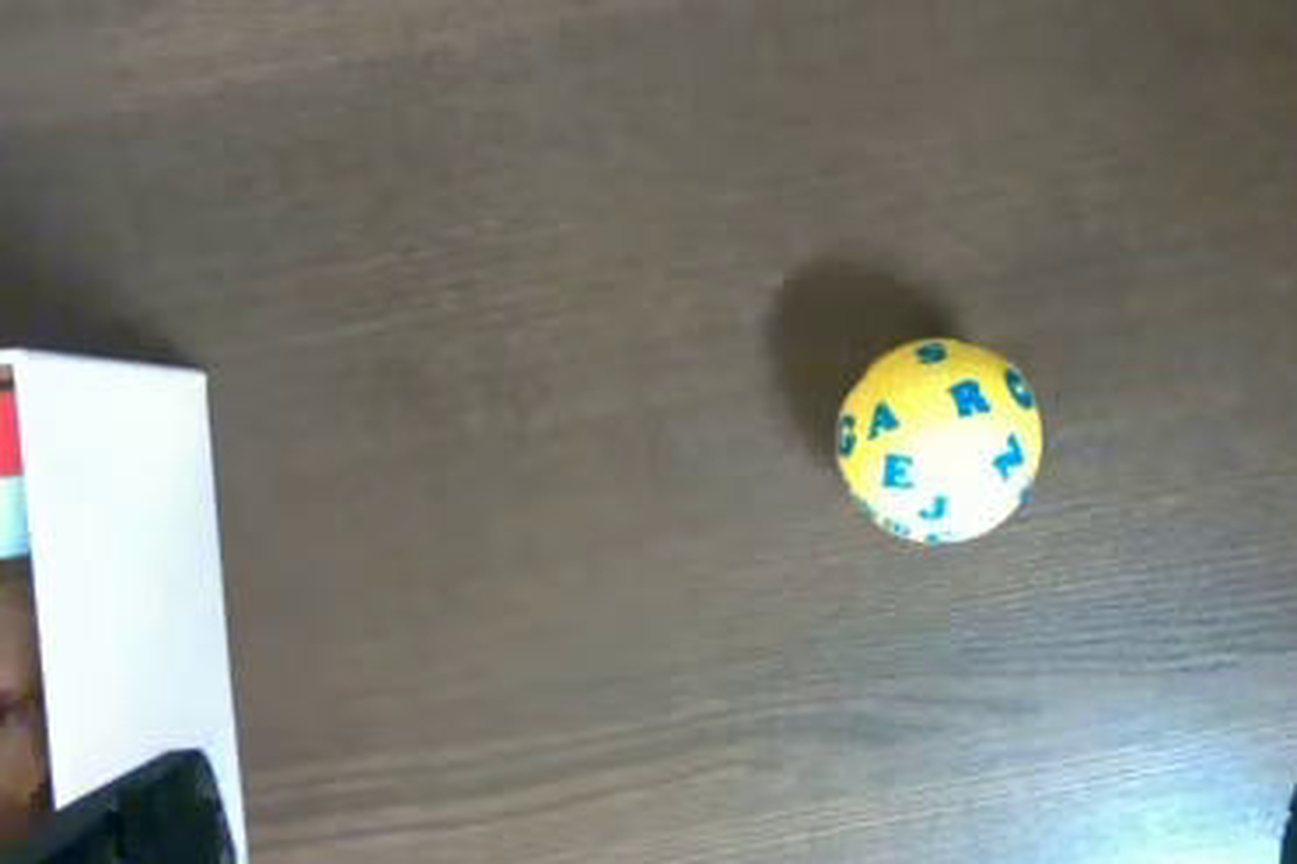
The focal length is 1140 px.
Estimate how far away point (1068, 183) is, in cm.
41.2
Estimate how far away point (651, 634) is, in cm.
40.1
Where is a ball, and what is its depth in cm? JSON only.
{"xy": [942, 407], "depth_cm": 34.6}
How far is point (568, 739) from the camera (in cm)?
39.9
